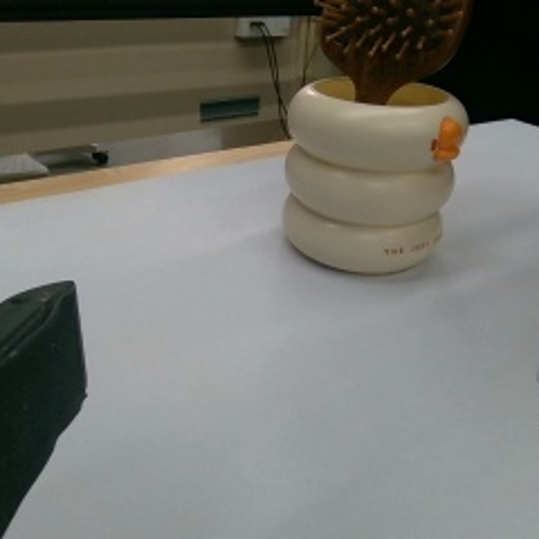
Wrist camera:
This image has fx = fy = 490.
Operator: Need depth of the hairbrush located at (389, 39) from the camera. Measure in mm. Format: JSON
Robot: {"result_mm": 258}
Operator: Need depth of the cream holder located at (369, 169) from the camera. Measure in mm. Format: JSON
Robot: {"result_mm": 260}
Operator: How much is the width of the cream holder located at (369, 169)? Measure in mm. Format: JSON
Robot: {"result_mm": 95}
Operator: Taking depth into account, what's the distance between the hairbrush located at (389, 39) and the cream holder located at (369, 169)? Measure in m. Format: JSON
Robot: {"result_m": 0.070}
